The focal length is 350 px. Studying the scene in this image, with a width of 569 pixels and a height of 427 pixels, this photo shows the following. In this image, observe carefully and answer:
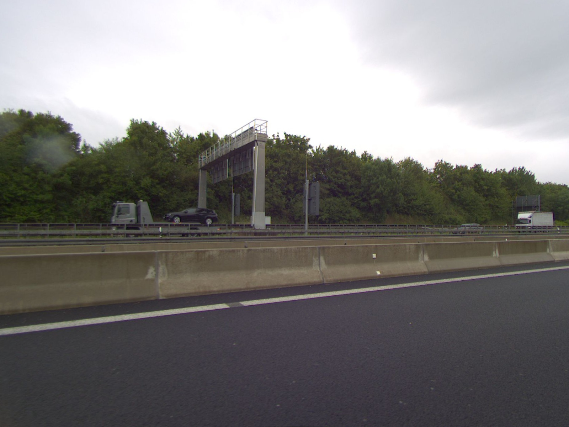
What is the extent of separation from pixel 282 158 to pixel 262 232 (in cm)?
2814

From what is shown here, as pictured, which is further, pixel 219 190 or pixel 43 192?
pixel 219 190

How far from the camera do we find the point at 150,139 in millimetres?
43412

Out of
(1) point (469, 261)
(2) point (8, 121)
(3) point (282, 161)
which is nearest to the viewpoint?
(1) point (469, 261)

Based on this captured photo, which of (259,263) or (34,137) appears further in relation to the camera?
(34,137)

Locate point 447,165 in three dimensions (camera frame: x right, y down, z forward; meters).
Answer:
(34.20, -9.61, 72.15)

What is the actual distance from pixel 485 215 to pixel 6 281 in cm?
8009

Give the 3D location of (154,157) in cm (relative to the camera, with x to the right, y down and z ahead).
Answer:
(-1507, -632, 4157)

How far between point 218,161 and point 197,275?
102 ft

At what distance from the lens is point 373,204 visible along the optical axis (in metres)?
56.2

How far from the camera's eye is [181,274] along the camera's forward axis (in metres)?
6.58

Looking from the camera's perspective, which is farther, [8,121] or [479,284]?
[8,121]

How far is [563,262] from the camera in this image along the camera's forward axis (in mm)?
11588

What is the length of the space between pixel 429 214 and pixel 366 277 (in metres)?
61.0

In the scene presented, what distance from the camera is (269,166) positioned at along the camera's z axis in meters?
52.2

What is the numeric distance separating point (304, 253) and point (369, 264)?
1.94 meters

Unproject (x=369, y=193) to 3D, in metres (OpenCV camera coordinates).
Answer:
(13.56, -3.09, 55.00)

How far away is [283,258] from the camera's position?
7.64 m

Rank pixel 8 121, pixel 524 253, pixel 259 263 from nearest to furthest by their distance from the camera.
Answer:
pixel 259 263 → pixel 524 253 → pixel 8 121

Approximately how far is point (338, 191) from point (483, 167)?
42132 mm

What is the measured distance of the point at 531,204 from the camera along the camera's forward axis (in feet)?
243

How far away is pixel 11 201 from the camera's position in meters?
34.9

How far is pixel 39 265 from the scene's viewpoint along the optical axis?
5.63 metres
